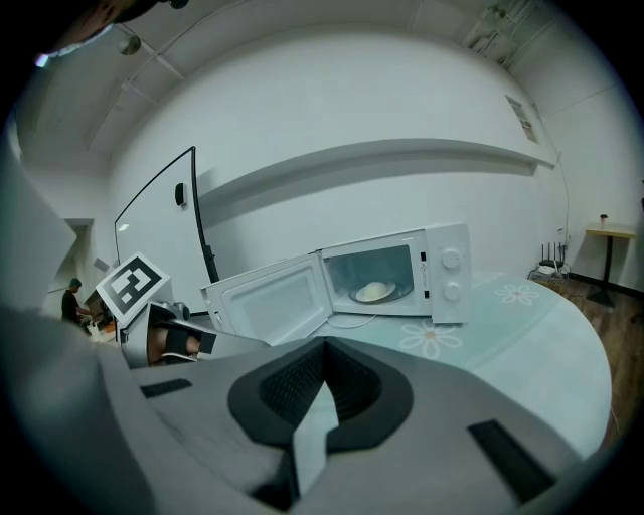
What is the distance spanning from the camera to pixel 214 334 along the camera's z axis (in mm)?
113

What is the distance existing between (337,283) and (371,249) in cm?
22.8

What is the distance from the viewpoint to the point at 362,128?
658 mm

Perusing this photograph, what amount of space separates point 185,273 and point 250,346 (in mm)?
840

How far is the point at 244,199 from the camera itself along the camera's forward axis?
88.6 centimetres

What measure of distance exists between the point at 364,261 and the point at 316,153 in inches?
24.03

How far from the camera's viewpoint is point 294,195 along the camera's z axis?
875mm

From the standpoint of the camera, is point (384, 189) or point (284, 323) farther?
point (384, 189)

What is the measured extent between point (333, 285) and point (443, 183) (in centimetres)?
101.8

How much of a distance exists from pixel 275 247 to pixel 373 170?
77.7 cm

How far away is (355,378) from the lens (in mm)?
68

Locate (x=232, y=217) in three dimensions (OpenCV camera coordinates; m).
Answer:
(-0.599, -0.267, 0.902)

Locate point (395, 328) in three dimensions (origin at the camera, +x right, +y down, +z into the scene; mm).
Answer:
(207, 202, 389)

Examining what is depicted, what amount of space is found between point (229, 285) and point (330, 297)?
13.72 inches

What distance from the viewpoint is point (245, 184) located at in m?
0.82

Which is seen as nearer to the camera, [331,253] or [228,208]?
[331,253]

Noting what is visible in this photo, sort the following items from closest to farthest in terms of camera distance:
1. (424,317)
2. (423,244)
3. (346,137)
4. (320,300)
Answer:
(423,244) → (424,317) → (320,300) → (346,137)

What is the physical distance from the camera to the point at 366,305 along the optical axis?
0.48m

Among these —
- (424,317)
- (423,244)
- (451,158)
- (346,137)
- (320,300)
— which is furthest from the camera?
(451,158)

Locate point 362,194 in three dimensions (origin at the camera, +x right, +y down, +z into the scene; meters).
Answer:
(0.235, -0.381, 0.857)

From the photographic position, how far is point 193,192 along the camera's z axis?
1.965 ft

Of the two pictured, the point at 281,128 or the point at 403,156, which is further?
the point at 403,156

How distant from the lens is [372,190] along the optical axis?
33.53 inches
